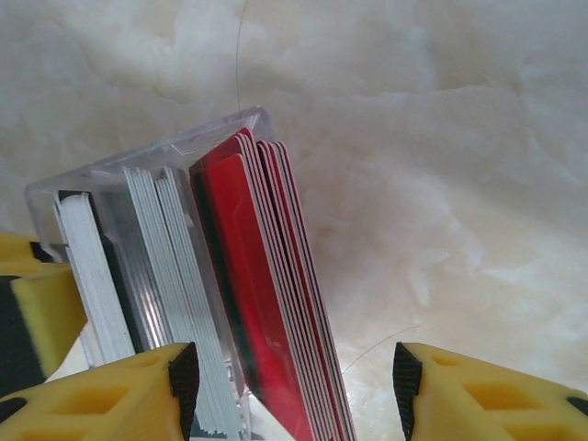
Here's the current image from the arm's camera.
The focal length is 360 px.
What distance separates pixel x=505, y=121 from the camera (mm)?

143 mm

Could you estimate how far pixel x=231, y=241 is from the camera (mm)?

102 mm

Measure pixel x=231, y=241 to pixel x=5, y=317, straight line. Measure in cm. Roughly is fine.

7 cm

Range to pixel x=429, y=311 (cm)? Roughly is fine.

16 cm

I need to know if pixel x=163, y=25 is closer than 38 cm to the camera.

yes

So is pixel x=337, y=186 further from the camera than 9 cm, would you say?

yes

